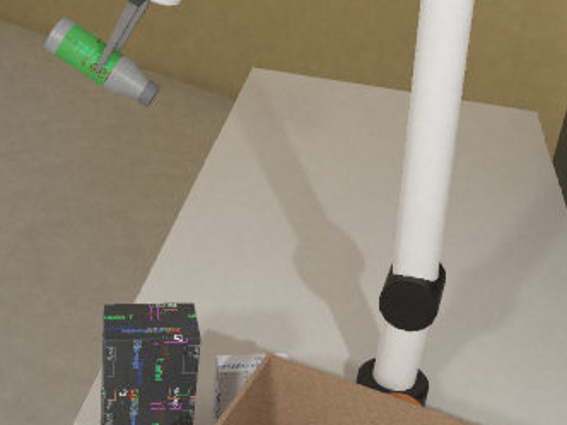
Estimate the true distance between the box at (147, 386) and the bottle at (89, 57).
(A) 66.6 cm (B) 38.2 cm
Answer:
B
Would you say the bottle at (89, 57) sits under 48 cm away from the camera?
(A) No (B) Yes
Answer:
A
Give the depth of the point at (108, 69) relative to the camera.
(A) 51.8 cm (B) 25.6 cm (C) 104.7 cm
Answer:
C
camera to the box at (147, 386) distance pls
(A) 94.9 cm (B) 60.5 cm
Answer:
A
Is it more than 160 cm from the camera to the point at (381, 419)?
(A) Yes (B) No
Answer:
B
Can you tell how far the point at (296, 338) is from the camera?
(A) 37.8 cm (B) 125.1 cm (C) 68.8 cm
Answer:
B
